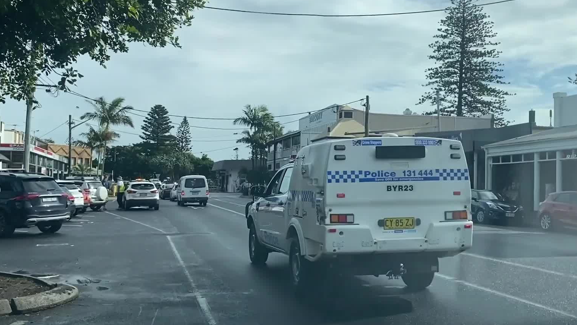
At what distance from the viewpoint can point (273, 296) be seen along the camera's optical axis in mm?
8576

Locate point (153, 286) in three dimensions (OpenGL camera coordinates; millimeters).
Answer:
(-2080, -1910, -9498)

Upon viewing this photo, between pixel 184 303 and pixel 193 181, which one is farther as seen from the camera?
pixel 193 181

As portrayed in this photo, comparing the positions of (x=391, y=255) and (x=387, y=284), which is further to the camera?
(x=387, y=284)

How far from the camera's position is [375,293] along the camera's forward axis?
890 cm

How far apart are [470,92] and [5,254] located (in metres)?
46.5

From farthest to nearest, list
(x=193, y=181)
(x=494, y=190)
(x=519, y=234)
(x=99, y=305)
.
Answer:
(x=193, y=181) > (x=494, y=190) > (x=519, y=234) > (x=99, y=305)

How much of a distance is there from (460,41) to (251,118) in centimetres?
2523

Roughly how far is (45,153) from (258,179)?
23.3 meters

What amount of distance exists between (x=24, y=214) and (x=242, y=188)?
54425 mm

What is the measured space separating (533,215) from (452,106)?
92.6 feet

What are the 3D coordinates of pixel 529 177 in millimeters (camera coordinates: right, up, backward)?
(12068, -733, -30700)

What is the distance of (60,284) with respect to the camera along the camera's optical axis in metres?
8.95

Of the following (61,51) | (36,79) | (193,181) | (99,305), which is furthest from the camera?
(193,181)

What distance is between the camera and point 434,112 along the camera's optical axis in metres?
59.0

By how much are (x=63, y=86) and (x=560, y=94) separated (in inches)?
1215

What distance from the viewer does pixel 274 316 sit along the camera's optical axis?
7342 millimetres

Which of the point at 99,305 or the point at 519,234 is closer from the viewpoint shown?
the point at 99,305

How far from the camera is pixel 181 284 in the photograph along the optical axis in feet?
31.8

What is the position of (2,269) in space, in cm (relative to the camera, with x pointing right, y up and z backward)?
(-525, -196, -1136)

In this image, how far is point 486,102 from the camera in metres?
54.8

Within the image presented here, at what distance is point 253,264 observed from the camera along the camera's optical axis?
11831 millimetres

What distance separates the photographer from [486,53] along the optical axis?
5271 centimetres
